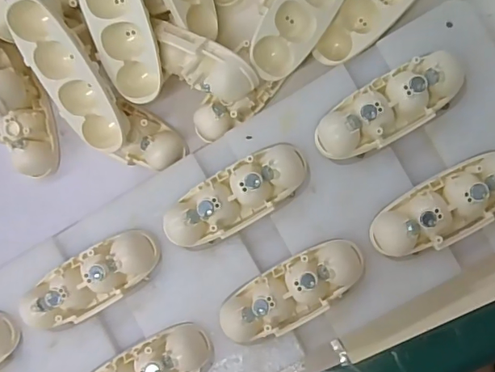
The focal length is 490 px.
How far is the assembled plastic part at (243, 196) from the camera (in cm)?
20.0
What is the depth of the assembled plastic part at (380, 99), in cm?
19.4
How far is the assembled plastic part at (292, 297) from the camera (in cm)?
19.9
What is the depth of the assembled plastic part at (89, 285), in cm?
20.6
